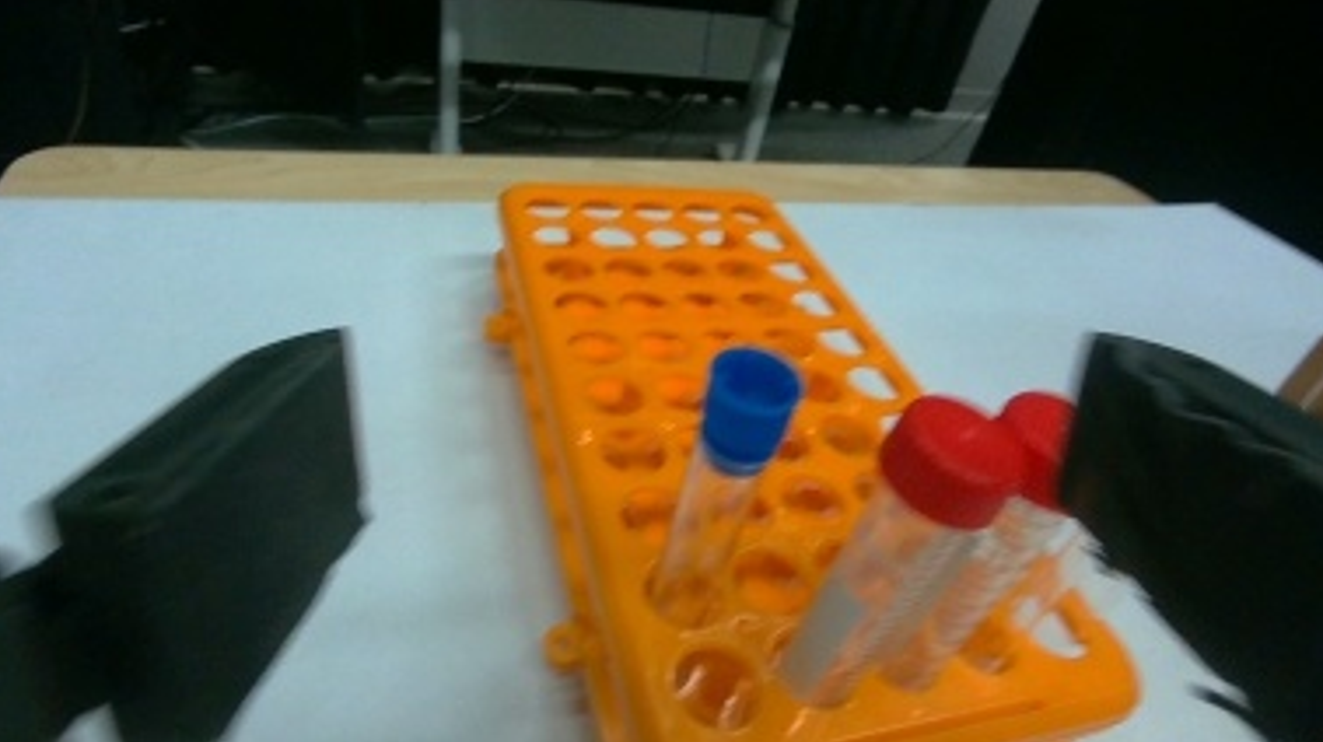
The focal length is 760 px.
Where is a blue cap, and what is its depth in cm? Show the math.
Position in the image: (754, 397)
Opposite edges: (737, 475), (761, 351)
Size in the image = √((761 − 737)² + (475 − 351)²) = 126 px
Physical size ≈ 2.2 cm
Depth = focal length × physical size / size in the image = 760 × 2.2 / 126 = 13.3 cm
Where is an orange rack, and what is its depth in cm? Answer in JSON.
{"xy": [656, 274], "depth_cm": 28.3}
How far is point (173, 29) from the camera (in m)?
1.670
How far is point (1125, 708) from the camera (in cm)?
17.3
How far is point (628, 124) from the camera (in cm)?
212.6
